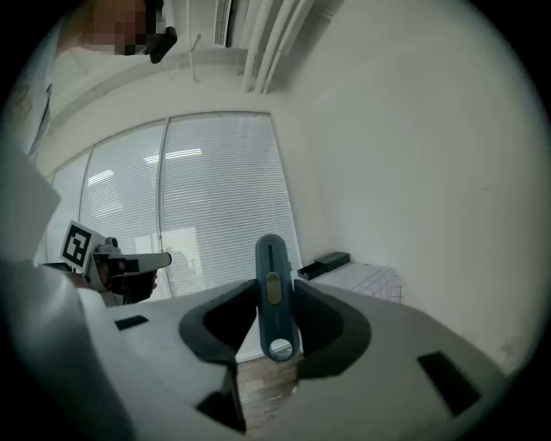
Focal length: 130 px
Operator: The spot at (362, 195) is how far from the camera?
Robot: 0.747m
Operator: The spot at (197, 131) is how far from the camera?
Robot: 0.961m
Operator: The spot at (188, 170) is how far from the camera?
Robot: 0.909m
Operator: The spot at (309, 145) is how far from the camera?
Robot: 1.153m
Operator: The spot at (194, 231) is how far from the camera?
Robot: 0.873m
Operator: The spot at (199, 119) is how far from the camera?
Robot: 0.976m
